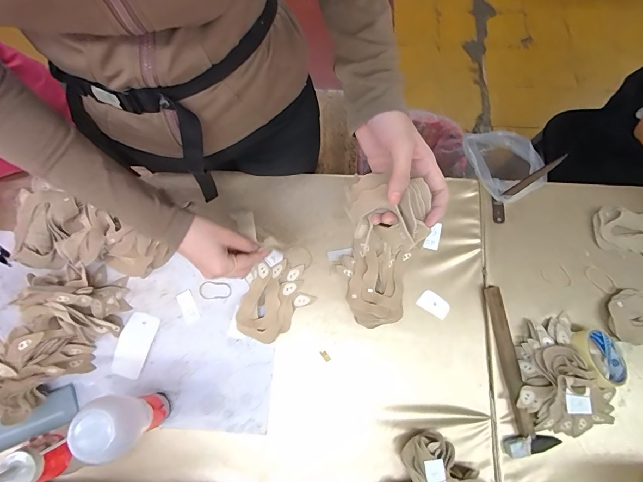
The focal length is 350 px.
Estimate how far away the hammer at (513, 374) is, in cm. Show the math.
Opposite edges: (484, 289), (549, 449)
True size across the line of sight ≈ 28.0 cm
Apparent size = √((549 - 484)² + (449 - 289)²) = 173 px
Distance from the camera = focal length · true size / apparent size = 350 · 28.0 / 173 = 56.6 cm
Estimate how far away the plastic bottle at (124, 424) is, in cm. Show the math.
Opposite edges: (77, 460), (163, 394)
True size across the line of sight ≈ 14.6 cm
Apparent size = √((163 - 77)² + (460 - 394)²) = 108 px
Distance from the camera = focal length · true size / apparent size = 350 · 14.6 / 108 = 47.3 cm
